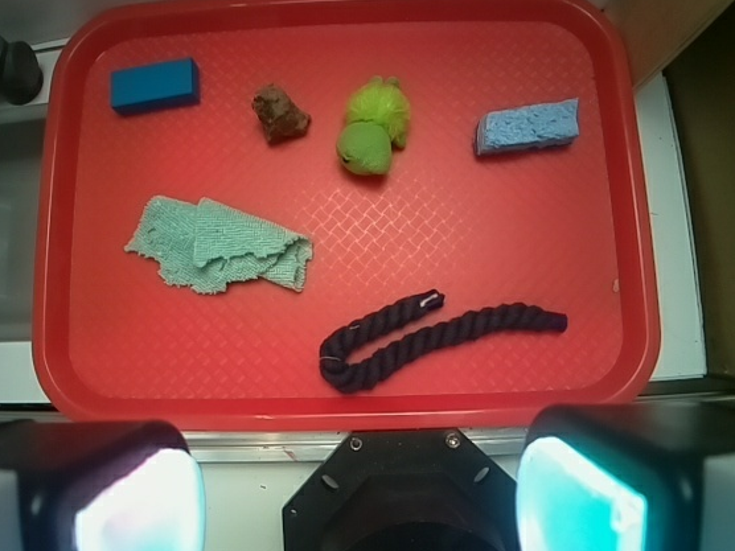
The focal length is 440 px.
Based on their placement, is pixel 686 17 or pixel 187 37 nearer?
pixel 686 17

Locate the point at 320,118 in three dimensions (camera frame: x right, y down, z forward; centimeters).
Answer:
(-3.3, -11.1, 30.7)

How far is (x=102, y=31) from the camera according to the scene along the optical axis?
309mm

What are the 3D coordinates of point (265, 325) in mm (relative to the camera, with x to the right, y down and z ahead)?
(-68, 33, 286)

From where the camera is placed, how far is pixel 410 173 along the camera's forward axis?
0.302 m

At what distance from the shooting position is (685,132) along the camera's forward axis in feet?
1.013

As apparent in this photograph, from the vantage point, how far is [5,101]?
30.7cm

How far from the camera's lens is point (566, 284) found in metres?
0.294

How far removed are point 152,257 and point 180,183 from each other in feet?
0.181

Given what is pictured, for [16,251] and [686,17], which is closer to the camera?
[686,17]

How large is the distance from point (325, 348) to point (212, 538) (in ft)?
0.479

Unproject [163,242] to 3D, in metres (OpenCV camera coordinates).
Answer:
(-0.139, -0.023, 0.289)

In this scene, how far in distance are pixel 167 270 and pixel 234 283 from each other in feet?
0.155

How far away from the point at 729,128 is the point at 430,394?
260 mm

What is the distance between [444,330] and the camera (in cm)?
28.1

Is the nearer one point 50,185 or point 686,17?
point 686,17

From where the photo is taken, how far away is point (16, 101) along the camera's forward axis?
0.997 ft

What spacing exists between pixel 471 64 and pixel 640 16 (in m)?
0.115

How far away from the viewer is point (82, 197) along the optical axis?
0.972 ft

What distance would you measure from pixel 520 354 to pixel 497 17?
24.4 centimetres

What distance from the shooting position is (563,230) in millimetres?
299
